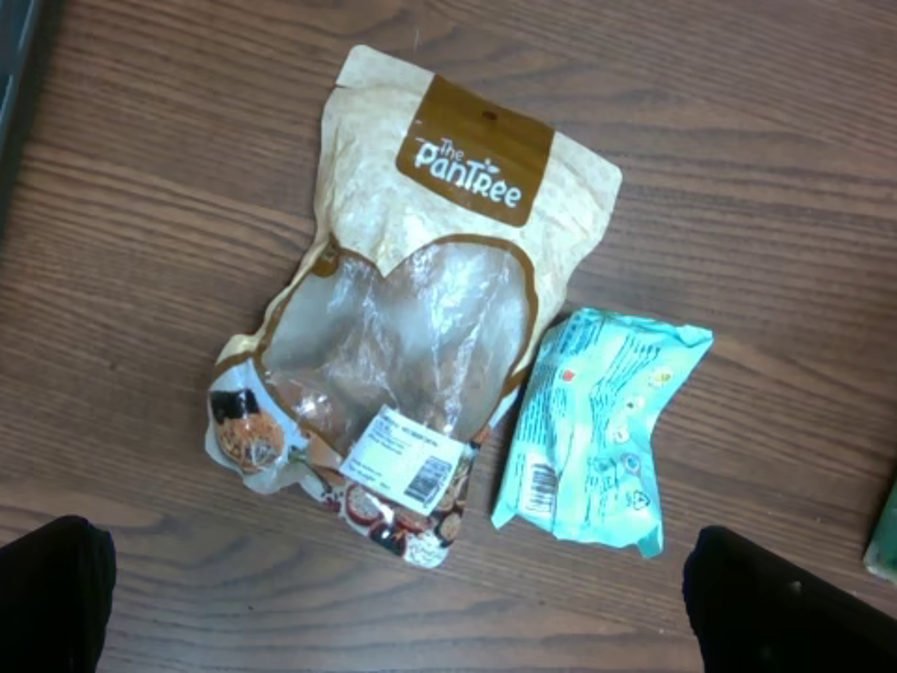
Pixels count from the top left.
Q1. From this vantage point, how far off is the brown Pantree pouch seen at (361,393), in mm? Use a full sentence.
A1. From the viewpoint of this photo, the brown Pantree pouch seen at (361,393) is 276mm away.

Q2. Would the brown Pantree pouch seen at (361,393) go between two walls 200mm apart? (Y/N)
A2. Y

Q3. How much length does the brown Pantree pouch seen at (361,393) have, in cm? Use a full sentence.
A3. Physically, the brown Pantree pouch seen at (361,393) is about 21.0cm in length.

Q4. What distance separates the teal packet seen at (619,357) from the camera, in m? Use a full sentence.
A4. The teal packet seen at (619,357) sits 0.286m from the camera.

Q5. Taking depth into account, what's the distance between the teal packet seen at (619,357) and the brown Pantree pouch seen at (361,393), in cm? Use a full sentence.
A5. From the teal packet seen at (619,357) to the brown Pantree pouch seen at (361,393) it is 12.2cm.

